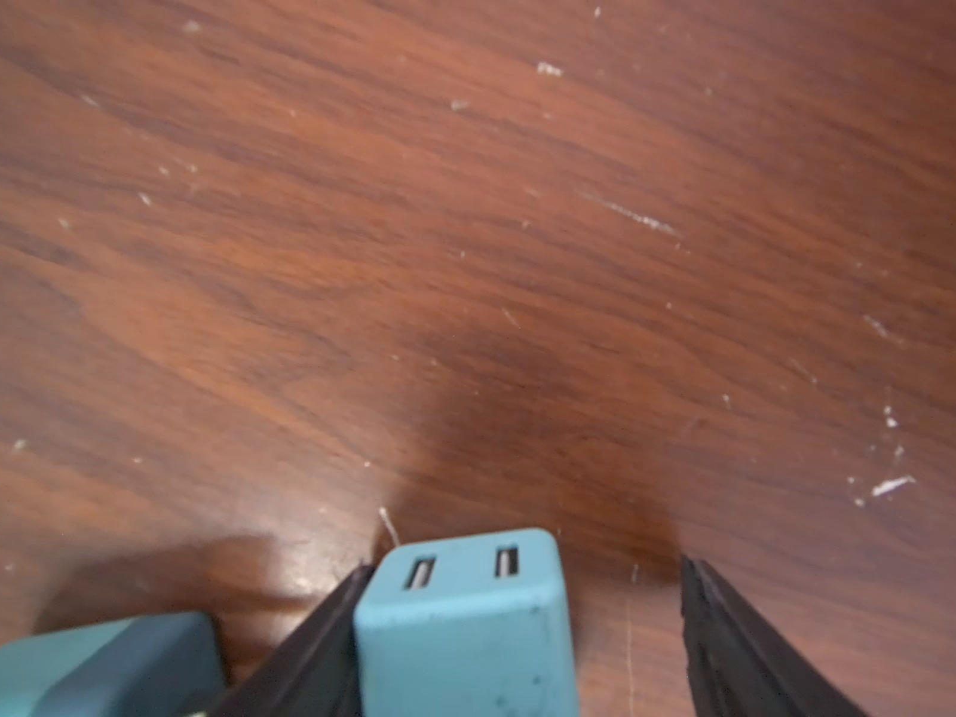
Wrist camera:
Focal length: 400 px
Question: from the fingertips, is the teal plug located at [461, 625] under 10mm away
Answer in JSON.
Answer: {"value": false}

